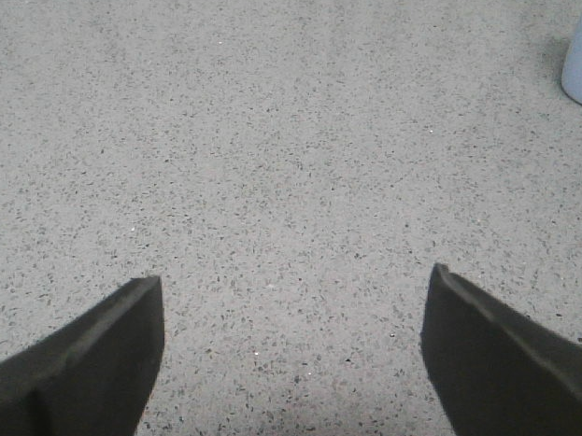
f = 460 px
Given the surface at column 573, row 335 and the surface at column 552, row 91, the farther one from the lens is the surface at column 552, row 91.
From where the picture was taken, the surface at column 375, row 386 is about 24.3 centimetres away.
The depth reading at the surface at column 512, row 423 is 8.0 centimetres.
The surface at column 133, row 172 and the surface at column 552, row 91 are 33.4 centimetres apart.
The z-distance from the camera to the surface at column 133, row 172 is 32.3 centimetres.
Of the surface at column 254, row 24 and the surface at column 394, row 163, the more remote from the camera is the surface at column 254, row 24.
